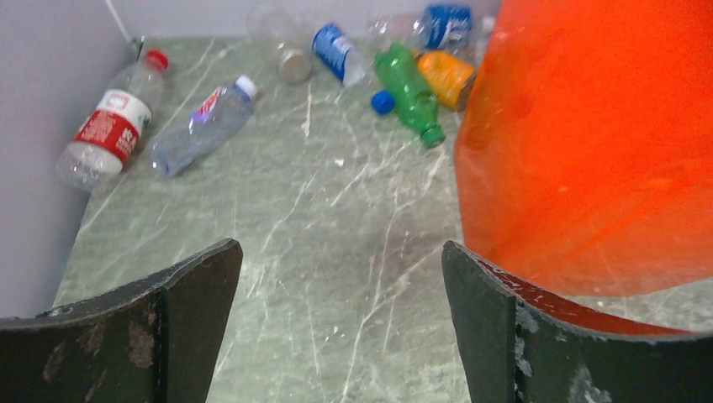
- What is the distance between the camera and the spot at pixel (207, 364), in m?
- It's 0.117 meters away.
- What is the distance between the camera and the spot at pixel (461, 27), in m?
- It's 0.578 meters away.
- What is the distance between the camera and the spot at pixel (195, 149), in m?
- It's 0.495 meters away.
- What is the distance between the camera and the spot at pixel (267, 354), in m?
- It's 0.380 meters away.
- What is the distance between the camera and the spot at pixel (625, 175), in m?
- It's 0.204 meters away.
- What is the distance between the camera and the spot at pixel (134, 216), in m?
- It's 0.452 meters away.
